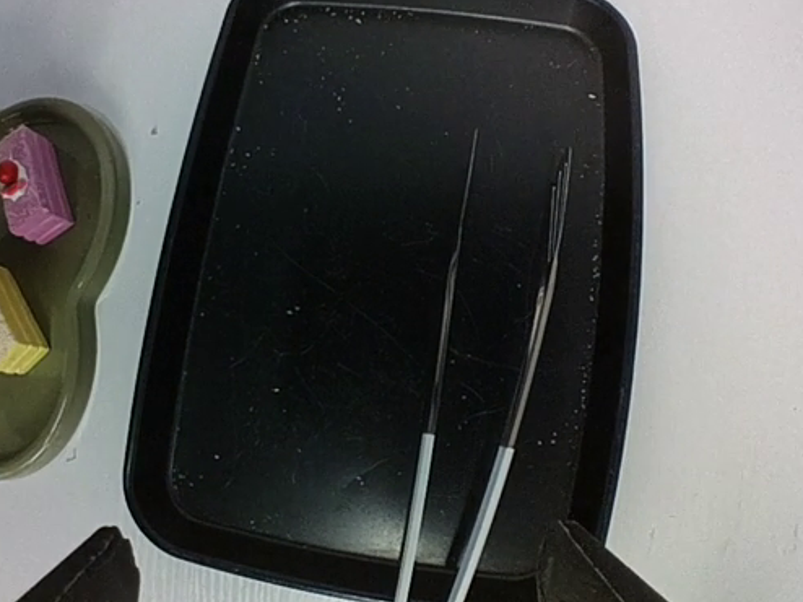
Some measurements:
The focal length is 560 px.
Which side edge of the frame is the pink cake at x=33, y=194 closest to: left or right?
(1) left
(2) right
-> 1
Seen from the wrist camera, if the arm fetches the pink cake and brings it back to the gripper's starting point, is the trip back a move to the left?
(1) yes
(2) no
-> 2
